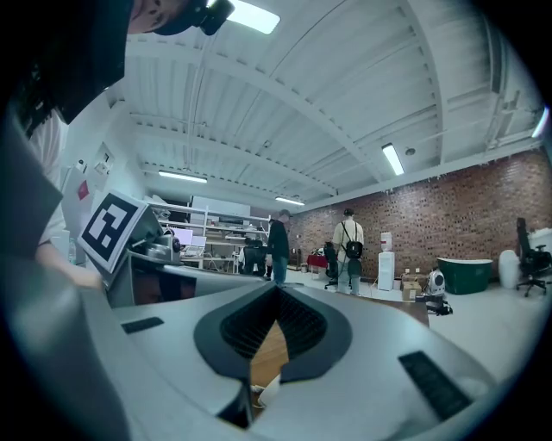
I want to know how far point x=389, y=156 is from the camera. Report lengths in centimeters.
154.8 centimeters
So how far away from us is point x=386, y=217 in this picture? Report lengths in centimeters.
261.4 centimeters
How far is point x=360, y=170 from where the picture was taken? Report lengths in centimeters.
266.0 centimeters
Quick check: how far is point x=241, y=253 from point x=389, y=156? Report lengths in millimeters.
3269 millimeters
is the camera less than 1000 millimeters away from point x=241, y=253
No
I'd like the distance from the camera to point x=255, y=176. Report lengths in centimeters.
325.2 centimeters
